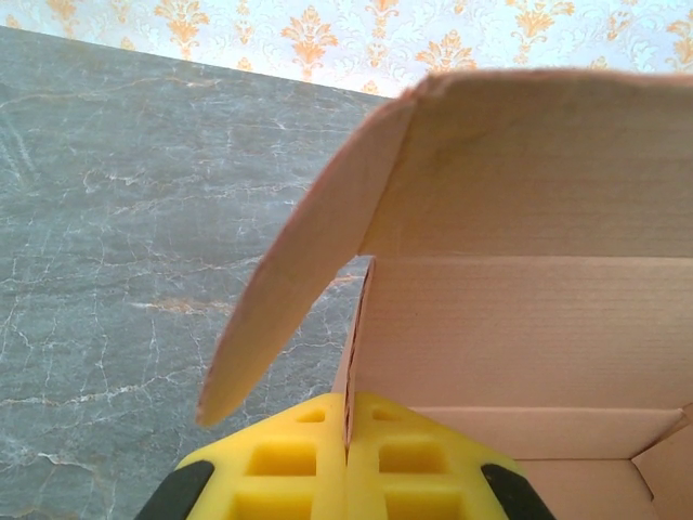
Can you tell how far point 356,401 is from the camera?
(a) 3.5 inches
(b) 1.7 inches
(a)

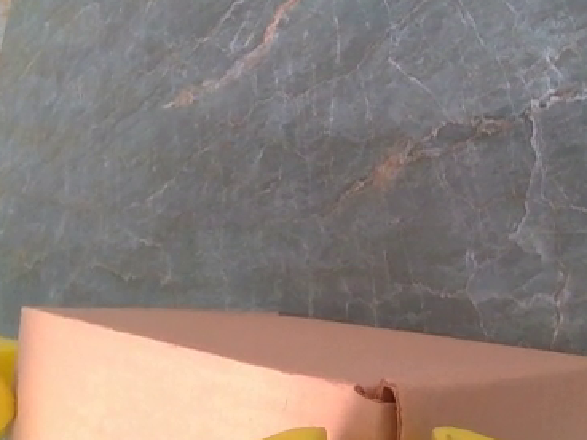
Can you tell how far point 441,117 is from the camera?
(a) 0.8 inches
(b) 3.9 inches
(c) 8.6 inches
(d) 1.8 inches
(c)

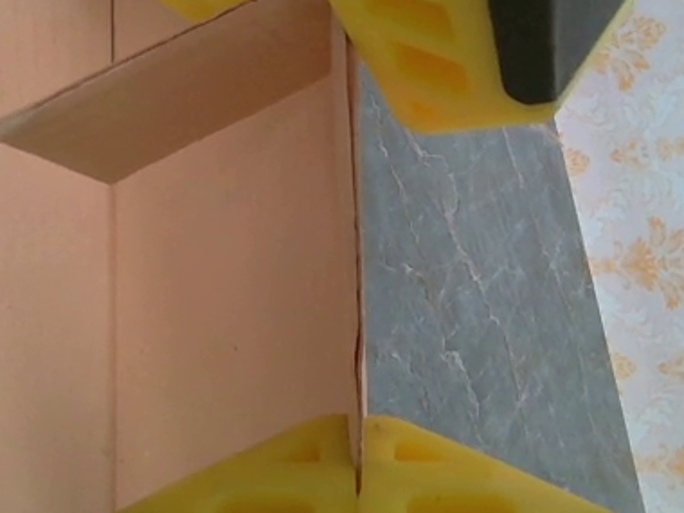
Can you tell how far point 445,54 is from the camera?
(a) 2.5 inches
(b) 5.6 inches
(a)

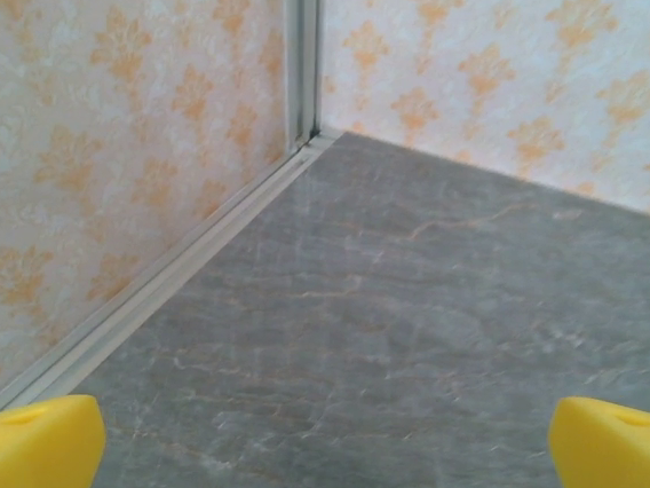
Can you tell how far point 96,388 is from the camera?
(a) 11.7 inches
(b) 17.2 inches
(a)

